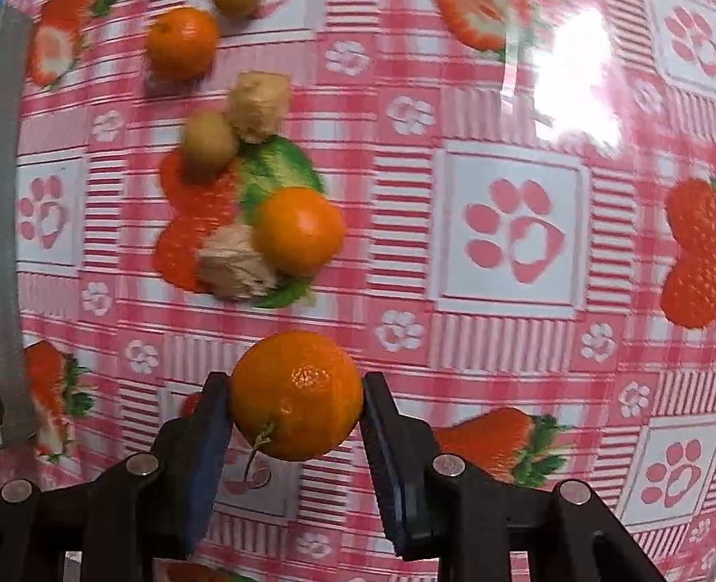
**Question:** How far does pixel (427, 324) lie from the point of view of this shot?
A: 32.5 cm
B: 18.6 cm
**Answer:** B: 18.6 cm

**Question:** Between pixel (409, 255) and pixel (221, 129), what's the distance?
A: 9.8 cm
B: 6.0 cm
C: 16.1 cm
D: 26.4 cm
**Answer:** A: 9.8 cm

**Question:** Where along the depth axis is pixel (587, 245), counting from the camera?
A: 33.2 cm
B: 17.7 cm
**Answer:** B: 17.7 cm

